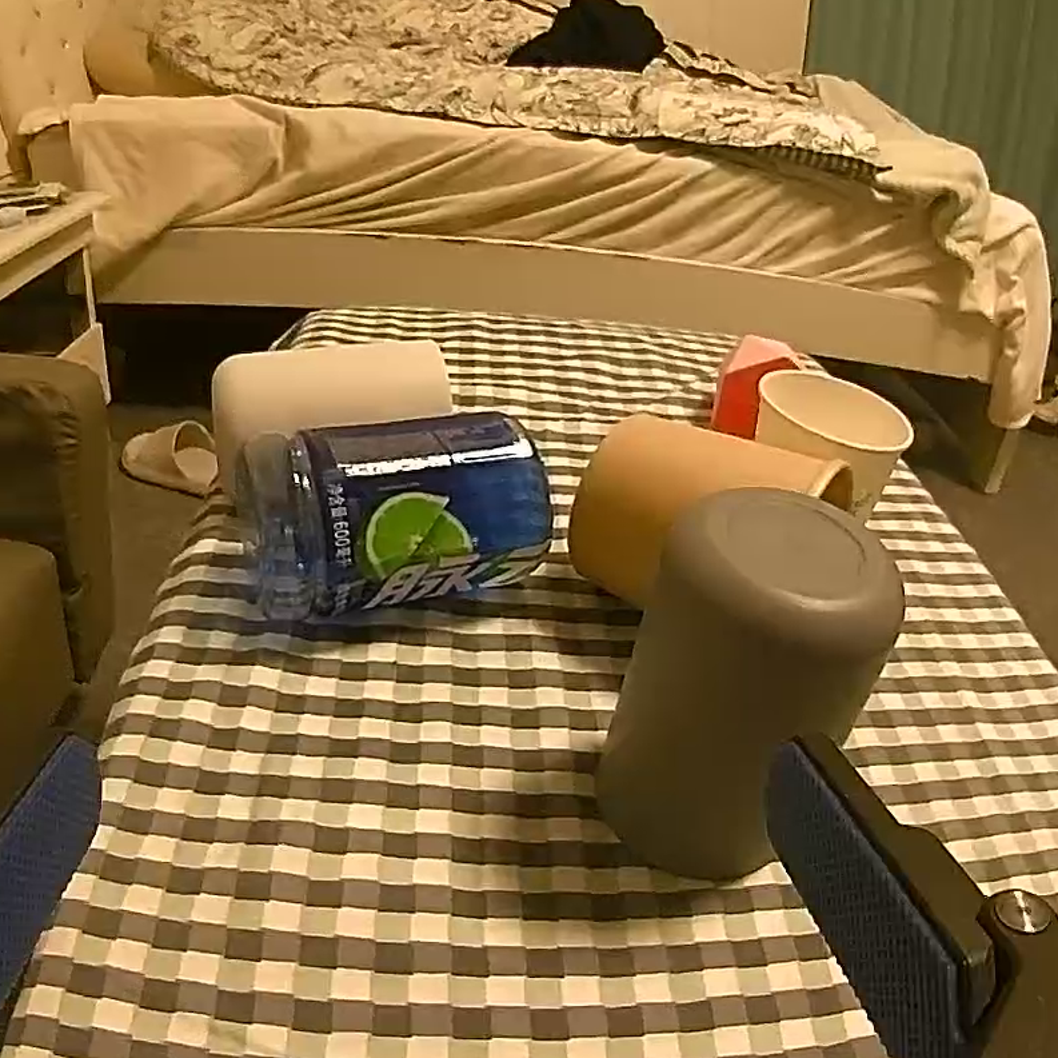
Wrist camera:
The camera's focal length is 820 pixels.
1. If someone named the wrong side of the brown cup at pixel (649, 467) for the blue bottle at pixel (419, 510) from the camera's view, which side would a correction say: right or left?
left
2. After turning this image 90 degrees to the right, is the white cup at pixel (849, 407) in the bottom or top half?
bottom
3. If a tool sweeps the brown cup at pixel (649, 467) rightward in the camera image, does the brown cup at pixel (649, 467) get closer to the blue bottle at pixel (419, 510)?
no
